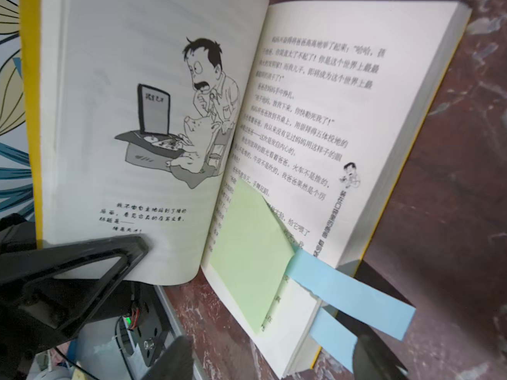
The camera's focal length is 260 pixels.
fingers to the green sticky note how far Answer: about 10 cm
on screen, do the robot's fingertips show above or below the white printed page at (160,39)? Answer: below
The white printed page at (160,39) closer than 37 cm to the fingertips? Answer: yes
